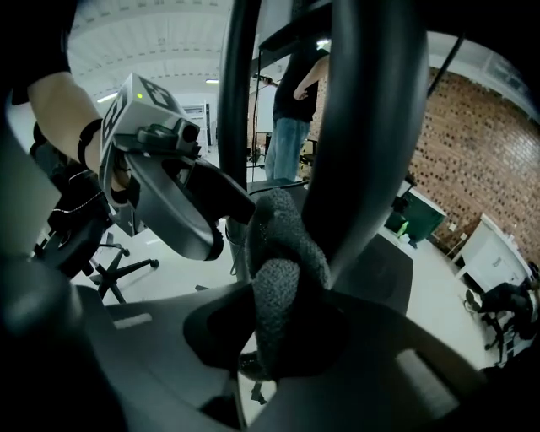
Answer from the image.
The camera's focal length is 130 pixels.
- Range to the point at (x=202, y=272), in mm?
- 727 millimetres.
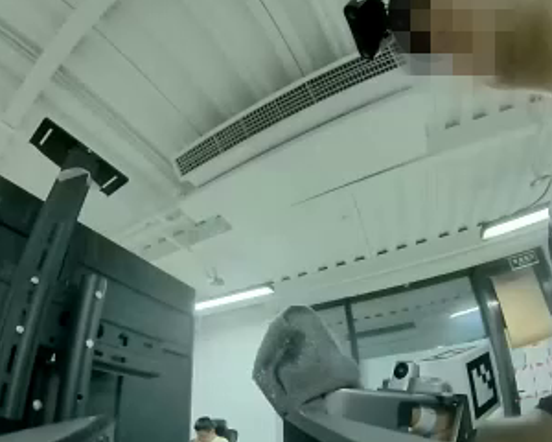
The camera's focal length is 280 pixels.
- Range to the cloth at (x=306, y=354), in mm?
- 197 millimetres.
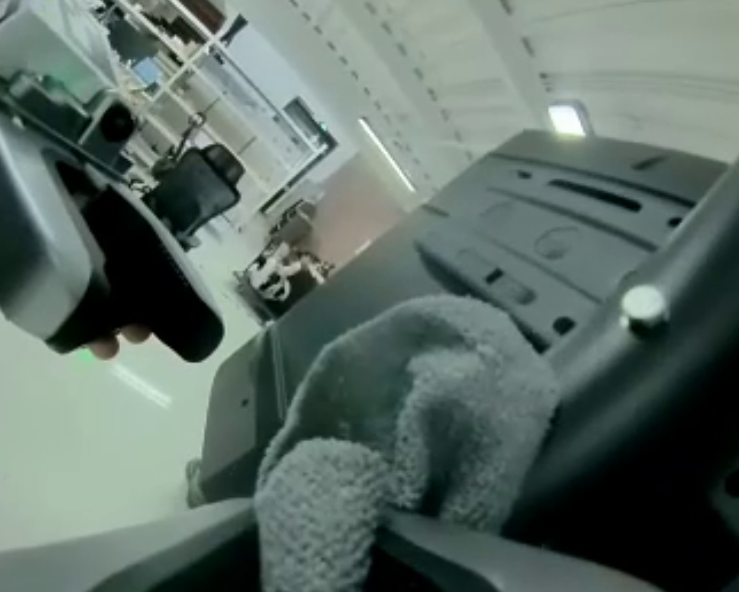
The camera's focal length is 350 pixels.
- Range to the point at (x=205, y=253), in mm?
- 3739 millimetres.
